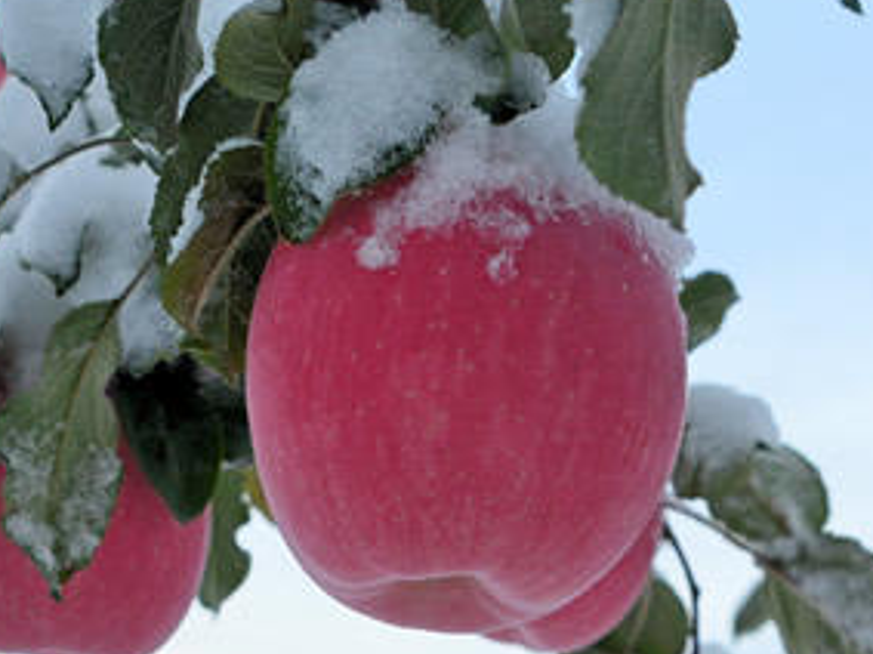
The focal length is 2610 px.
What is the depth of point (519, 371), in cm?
48.8
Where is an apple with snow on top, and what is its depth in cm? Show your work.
Position in the image: (470, 396)
Edges: (464, 131), (482, 630)
Span in the image = √((482 - 464)² + (630 - 131)²) = 499 px
Real span ≈ 9.5 cm
Depth = focal length × real span / span in the image = 2610 × 9.5 / 499 = 49.7 cm
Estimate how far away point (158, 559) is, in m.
0.65
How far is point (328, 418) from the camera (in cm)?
49.0
